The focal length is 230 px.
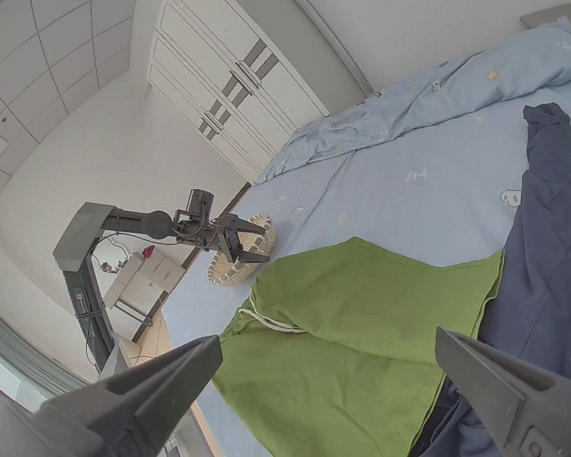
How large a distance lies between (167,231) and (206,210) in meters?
0.10

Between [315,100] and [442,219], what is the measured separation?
1.28 m

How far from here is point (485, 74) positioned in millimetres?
383

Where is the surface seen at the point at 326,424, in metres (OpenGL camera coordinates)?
(0.044, -0.256, -0.246)

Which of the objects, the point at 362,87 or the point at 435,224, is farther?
the point at 362,87

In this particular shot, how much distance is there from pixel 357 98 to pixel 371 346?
1.73 metres

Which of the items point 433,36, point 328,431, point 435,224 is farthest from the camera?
point 433,36

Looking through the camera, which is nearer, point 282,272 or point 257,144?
point 282,272

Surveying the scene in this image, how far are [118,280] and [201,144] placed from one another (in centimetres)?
225.5

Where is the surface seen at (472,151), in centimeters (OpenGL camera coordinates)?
(37.5, 15.9, -36.3)

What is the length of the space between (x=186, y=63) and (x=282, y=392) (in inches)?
87.90

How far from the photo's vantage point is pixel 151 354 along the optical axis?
8.070 feet

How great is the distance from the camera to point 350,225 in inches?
20.01

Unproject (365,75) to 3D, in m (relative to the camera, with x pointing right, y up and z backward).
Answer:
(0.559, 1.138, -1.458)

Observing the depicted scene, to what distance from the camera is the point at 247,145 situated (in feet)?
7.01

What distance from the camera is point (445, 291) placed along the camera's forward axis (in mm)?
214

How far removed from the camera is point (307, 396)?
0.975ft

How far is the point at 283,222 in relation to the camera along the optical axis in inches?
30.77

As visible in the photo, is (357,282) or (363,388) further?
(357,282)

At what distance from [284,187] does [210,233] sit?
603 millimetres

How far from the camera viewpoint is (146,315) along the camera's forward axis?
10.268 ft

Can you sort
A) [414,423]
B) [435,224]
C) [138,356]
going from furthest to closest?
[138,356] → [435,224] → [414,423]

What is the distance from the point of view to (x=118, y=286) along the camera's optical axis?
9.013 ft
